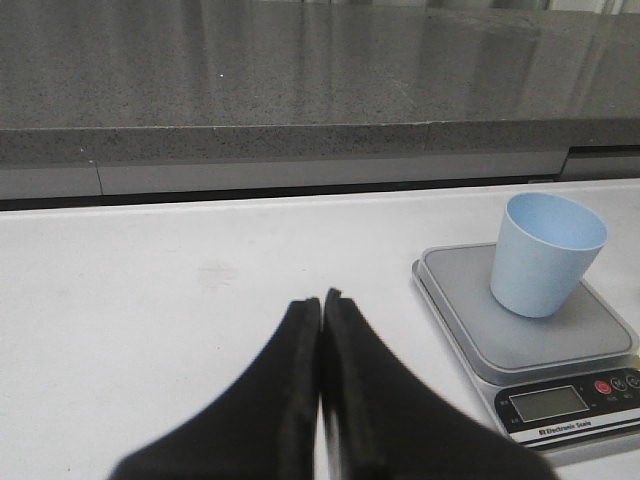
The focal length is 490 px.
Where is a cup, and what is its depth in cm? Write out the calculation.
Location: (567, 232)
Edge pixels: (512, 311), (568, 199)
Size in the image = sqrt((568 - 512)^2 + (311 - 199)^2) = 125 px
Real size: about 10.1 cm
Distance from the camera = focal length * real size / size in the image = 490 * 10.1 / 125 = 39.6 cm
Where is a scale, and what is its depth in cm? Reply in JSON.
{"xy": [556, 377], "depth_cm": 38.0}
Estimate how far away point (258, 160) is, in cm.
56.6
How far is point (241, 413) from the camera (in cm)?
7.0
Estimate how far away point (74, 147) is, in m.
0.506
